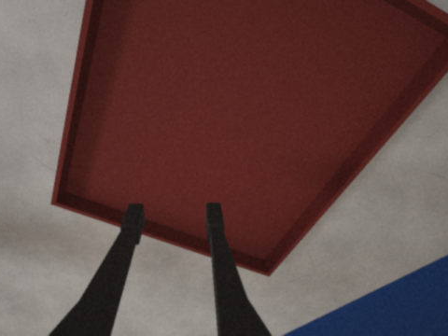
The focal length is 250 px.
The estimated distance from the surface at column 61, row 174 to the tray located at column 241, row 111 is 152 mm.
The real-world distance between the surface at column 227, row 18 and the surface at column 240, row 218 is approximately 166 mm.
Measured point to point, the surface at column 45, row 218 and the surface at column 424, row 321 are 2258 mm apart.
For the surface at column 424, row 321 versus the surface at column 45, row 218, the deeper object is the surface at column 424, row 321.
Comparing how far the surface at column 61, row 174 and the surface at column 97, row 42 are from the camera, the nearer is the surface at column 97, row 42.
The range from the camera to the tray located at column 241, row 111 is 192 mm.
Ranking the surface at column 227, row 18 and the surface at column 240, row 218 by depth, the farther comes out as the surface at column 240, row 218.
